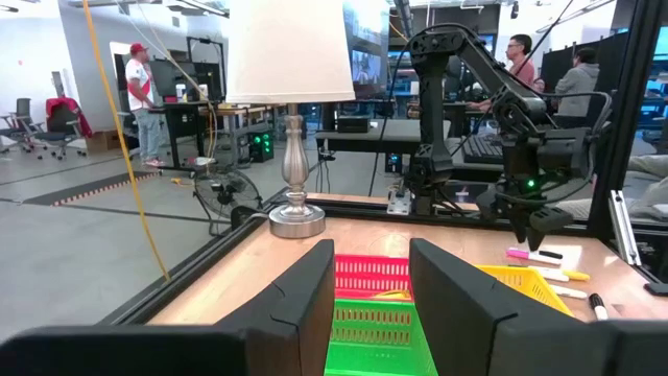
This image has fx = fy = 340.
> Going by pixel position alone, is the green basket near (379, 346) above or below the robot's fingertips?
below
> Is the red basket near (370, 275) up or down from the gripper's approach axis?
down
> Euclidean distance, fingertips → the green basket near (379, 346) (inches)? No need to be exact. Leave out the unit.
14
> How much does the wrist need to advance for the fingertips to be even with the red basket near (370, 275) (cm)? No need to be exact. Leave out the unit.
36
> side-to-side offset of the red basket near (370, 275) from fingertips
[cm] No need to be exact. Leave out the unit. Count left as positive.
-4
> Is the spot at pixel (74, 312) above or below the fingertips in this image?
below
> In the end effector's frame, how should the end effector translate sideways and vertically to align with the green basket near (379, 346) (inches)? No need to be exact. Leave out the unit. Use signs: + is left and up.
-2, -10
